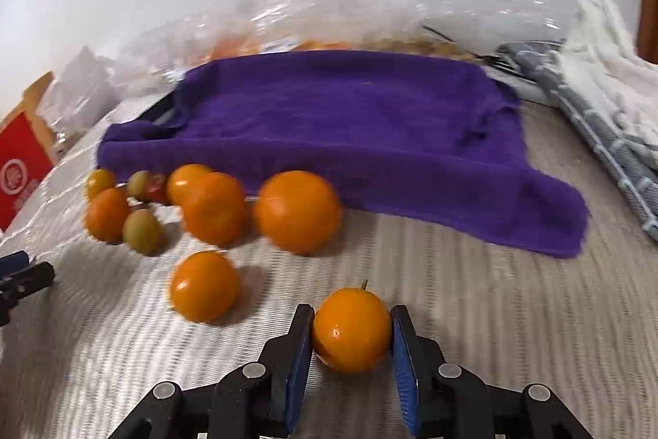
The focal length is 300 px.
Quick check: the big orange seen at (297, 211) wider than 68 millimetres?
Nope
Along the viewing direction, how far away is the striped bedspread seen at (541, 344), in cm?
About 11.3 centimetres
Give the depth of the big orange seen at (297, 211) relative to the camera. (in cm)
About 13.4 centimetres
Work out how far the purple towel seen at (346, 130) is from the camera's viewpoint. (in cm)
About 22.6 centimetres
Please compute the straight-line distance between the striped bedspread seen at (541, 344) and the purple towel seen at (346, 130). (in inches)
About 7.8 inches
